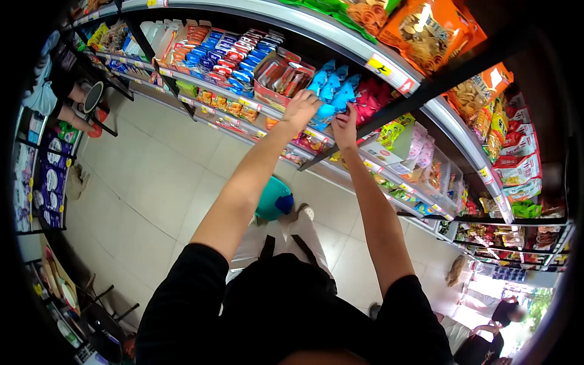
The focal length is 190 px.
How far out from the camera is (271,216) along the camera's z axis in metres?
1.250

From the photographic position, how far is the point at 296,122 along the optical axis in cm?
40.7

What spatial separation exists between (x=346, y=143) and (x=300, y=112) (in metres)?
0.133

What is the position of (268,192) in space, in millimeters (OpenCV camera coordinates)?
(-197, 88, 1293)

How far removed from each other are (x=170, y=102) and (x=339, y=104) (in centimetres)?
133.3

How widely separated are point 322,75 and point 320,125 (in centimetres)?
17.7

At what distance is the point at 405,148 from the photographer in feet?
1.962

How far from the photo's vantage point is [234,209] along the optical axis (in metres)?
0.222

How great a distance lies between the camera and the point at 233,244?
0.669ft

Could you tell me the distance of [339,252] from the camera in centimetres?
140.9

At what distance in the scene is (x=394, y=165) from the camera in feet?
2.217

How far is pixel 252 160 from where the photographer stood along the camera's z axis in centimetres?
27.7

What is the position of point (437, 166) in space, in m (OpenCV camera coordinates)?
(0.683, -0.065, 0.712)

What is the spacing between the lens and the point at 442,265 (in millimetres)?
1736

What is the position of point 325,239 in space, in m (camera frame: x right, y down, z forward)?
(0.231, 0.469, 1.405)
